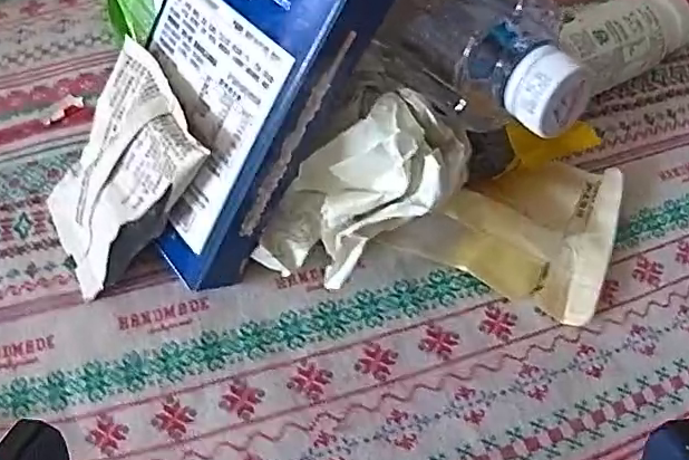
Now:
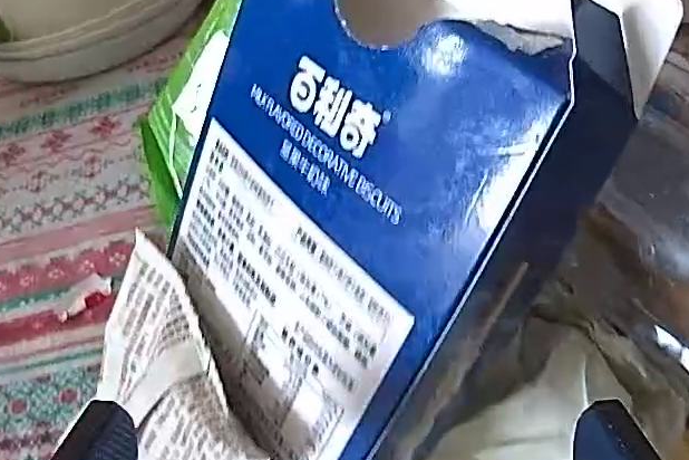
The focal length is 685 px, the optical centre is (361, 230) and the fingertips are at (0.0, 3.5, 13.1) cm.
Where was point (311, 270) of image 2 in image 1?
[239, 42]
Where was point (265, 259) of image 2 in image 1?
[212, 41]
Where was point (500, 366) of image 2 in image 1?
[346, 114]
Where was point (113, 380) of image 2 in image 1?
[97, 141]
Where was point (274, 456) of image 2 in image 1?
[212, 152]
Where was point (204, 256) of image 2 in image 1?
[171, 47]
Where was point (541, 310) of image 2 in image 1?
[373, 87]
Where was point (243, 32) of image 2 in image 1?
out of view
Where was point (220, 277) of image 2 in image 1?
[180, 58]
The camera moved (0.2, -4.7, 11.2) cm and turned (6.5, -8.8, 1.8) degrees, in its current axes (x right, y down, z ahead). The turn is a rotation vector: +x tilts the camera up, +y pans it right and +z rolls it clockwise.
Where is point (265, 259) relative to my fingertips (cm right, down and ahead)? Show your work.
Match in image 1: (212, 41)
Lens distortion: too large to triangulate
Depth ≈ 14.4 cm
Right of the camera = (x - centre x) * depth / focal length = (265 - 361) * 14.4 / 685 = -2.0 cm
Down from the camera = (y - centre y) * depth / focal length = (259 - 230) * 14.4 / 685 = 0.6 cm
Offset = (right, down, depth) - fingertips = (-2.0, 0.6, 14.4) - (0.0, 3.5, 13.1) = (-2.0, -2.9, 1.3) cm
Between the fingers? no
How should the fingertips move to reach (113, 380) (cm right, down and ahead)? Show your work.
Match in image 1: (97, 141)
Lens distortion: too large to triangulate
Depth ≈ 17.1 cm
Right of the camera ≈ -6.6 cm
Down from the camera ≈ 4.0 cm
Offset = (right, down, depth) - fingertips = (-6.6, 4.0, 17.1) - (0.0, 3.5, 13.1) = (-6.6, 0.5, 4.0) cm
Between the fingers? no
